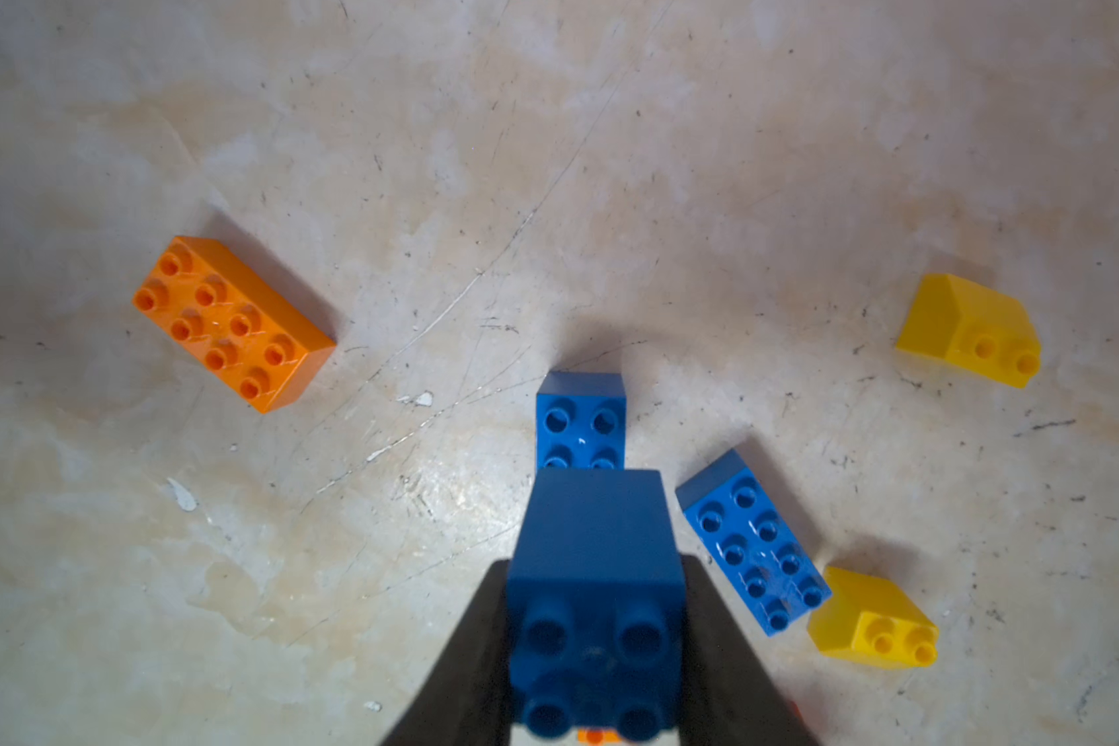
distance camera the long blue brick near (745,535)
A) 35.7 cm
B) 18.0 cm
B
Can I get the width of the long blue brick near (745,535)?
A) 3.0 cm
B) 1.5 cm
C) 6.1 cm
A
